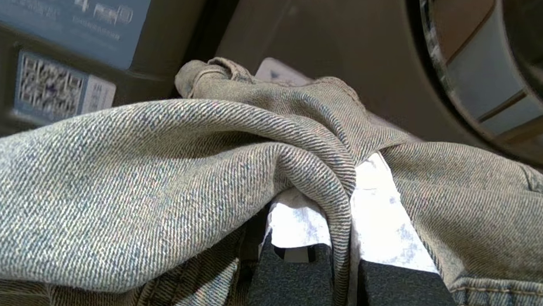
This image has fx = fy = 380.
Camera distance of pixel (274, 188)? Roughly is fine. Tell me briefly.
Looking through the camera, pixel (274, 188) is about 0.10 meters away.
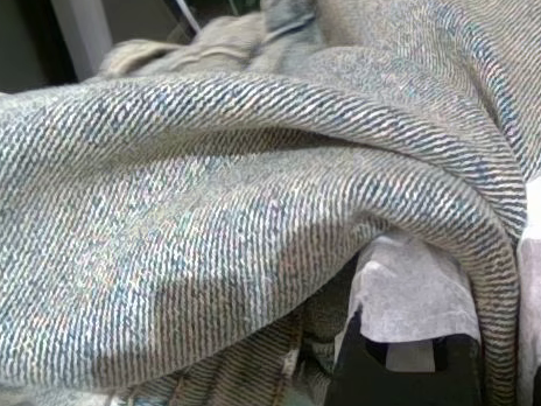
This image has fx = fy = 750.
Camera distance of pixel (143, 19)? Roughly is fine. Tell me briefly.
Looking through the camera, pixel (143, 19) is about 0.48 meters away.
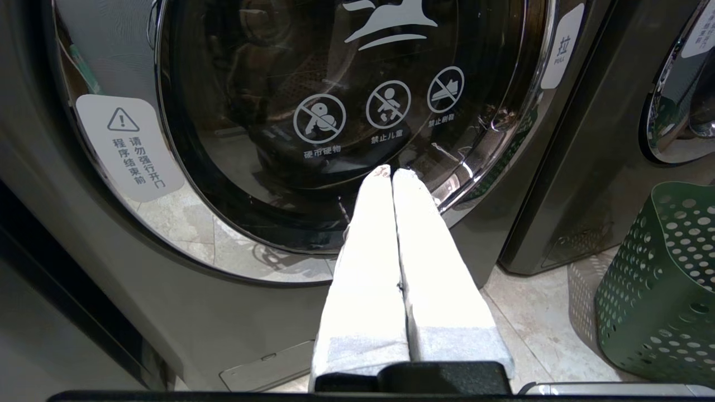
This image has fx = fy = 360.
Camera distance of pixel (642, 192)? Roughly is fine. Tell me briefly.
Looking through the camera, pixel (642, 192) is about 0.78 meters away.
